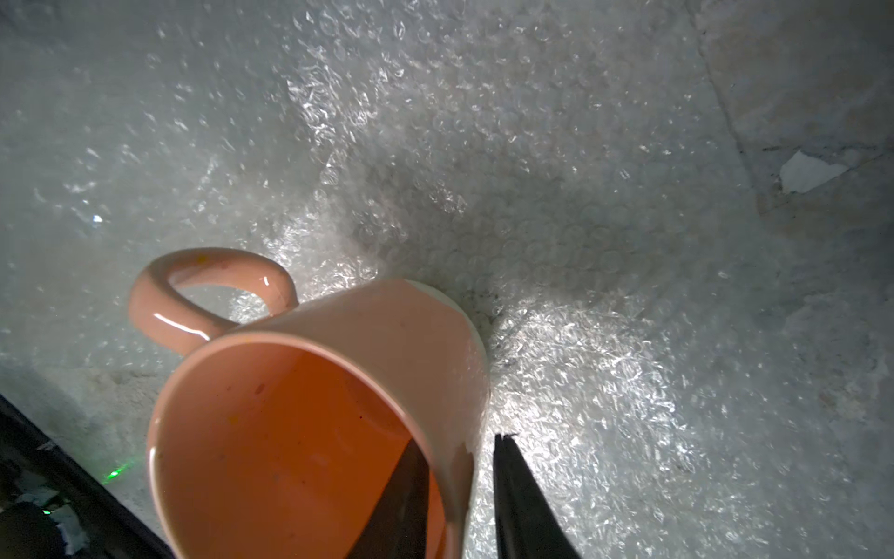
In the photo, does the bubble wrap near <556, 217> appear to the left of the hand? (Y/N) Answer: N.
Going 5.9 centimetres along the direction the fingers point: short of the bubble wrap near <556, 217> still? (Y/N) Answer: Y.
